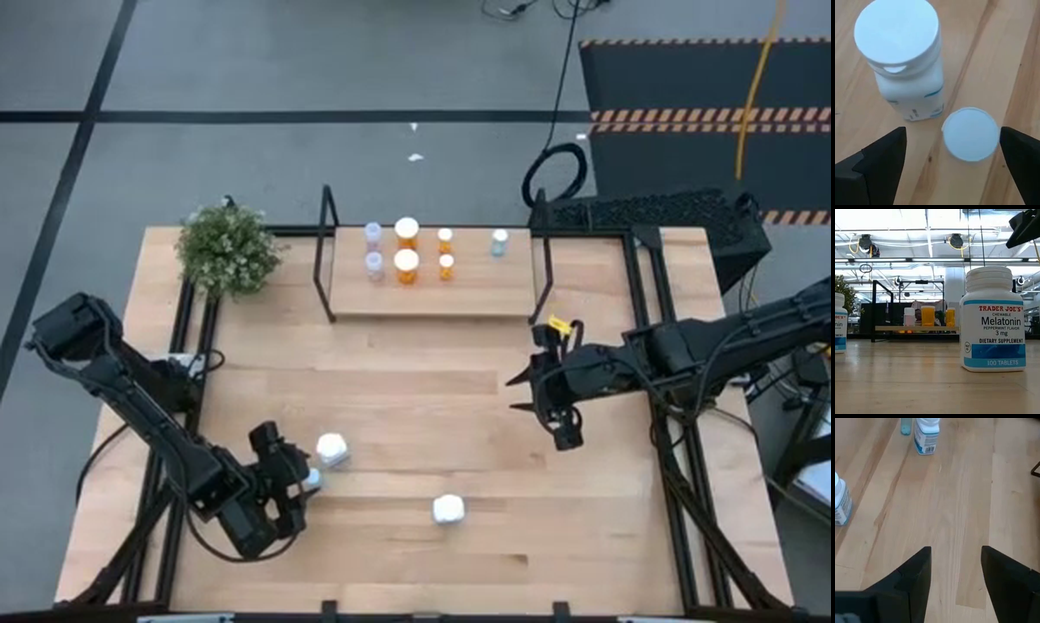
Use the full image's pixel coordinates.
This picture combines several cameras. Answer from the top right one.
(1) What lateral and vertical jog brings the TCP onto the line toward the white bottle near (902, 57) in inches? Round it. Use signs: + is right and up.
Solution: (-1, 2)
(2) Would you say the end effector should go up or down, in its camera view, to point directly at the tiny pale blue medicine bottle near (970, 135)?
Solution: up
